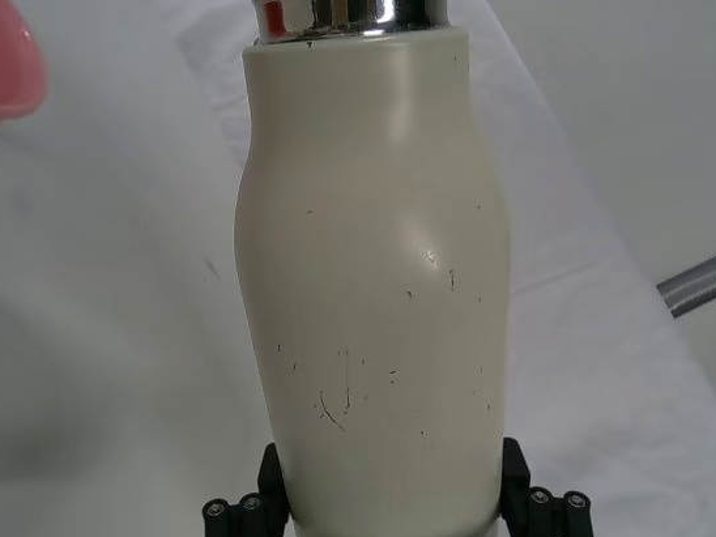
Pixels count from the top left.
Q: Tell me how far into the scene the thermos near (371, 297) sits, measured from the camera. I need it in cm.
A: 10.8cm
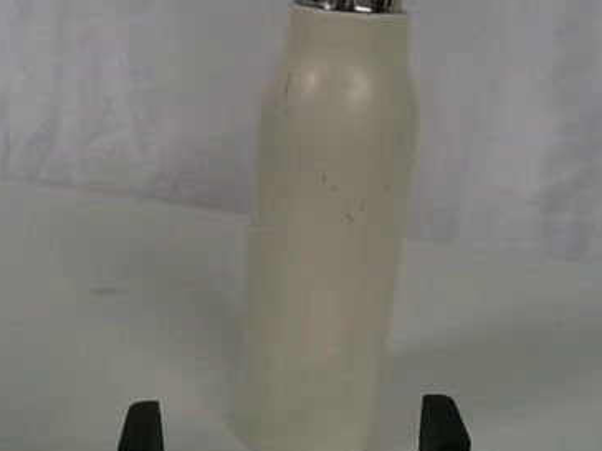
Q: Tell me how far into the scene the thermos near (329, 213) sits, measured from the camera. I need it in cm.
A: 25.0cm
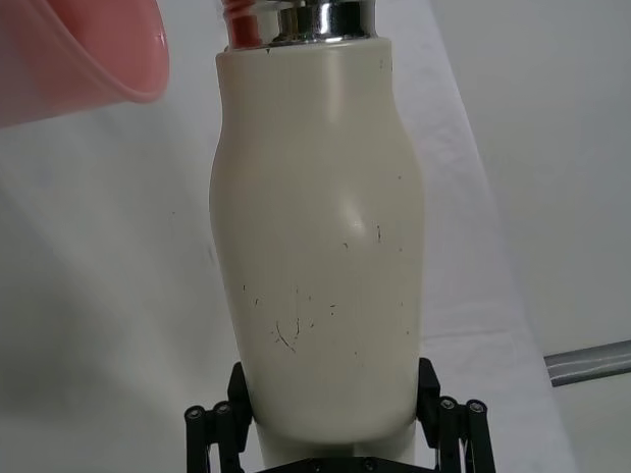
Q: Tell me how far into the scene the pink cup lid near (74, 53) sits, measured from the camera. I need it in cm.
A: 8.4cm
